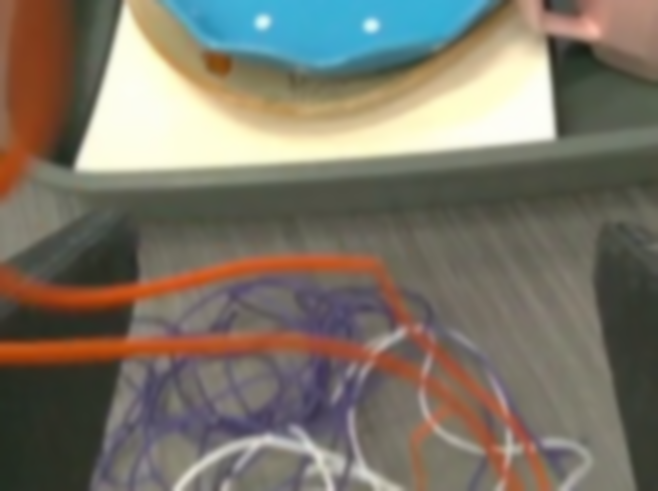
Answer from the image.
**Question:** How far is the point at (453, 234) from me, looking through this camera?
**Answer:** About 16.0 inches.

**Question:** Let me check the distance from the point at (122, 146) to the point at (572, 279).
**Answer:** About 8.0 inches.

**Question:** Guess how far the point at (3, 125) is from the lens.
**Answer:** About 15.3 inches.

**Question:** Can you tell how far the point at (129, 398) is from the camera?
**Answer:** About 15.5 inches.

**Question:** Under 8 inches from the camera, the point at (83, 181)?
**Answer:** No.

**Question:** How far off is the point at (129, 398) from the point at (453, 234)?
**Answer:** About 6.0 inches.

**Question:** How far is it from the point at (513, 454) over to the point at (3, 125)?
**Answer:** About 9.7 inches.

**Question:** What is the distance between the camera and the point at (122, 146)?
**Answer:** About 15.9 inches.

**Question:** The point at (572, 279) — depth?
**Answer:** About 15.3 inches.

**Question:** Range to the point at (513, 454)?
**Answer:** About 14.1 inches.

